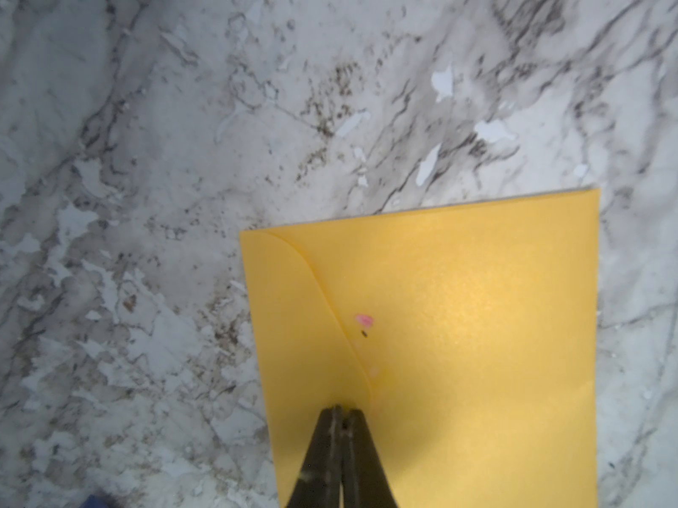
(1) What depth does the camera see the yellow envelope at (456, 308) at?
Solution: I'd estimate 8.7 centimetres.
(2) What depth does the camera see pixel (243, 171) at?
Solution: I'd estimate 8.7 centimetres.
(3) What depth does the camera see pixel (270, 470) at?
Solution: I'd estimate 9.9 centimetres.
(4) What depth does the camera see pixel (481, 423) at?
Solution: I'd estimate 9.1 centimetres.
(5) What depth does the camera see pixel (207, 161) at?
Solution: I'd estimate 8.7 centimetres.
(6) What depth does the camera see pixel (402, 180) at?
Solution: I'd estimate 8.6 centimetres.
